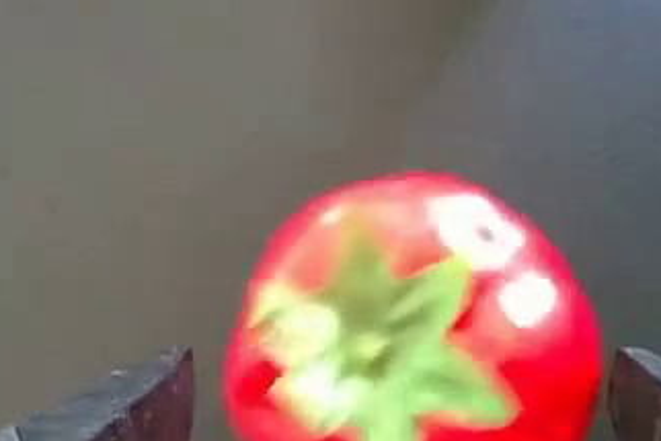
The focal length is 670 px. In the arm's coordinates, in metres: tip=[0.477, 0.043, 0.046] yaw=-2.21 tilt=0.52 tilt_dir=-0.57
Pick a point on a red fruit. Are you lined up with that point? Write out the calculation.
Red fruit: pixel (415, 353)
Going straight down, the gripper lands at: (408, 377)
Error right in the image ≈ 0.001 m
Error up in the image ≈ 0.003 m
Image right, in the arm's axes = (cos(yaw), sin(yaw)) = (cos(-2.21), sin(-2.21)) = (-0.597, -0.803)
Image up, in the arm's axes = (-sin(yaw), cos(yaw)) = (0.803, -0.597)
Move = error right × image right + error up × image up = 0.001 × (-0.597, -0.803) + 0.003 × (0.803, -0.597) = (0.002, -0.003) m
Goal = tip + move = (0.477, 0.043) + (0.002, -0.003) = (0.479, 0.040) m
Length of the move = √(0.002² + (-0.003)²) = 0.004 m
Lined up (within 0.02 m)? 0.004 < 0.02, so yes
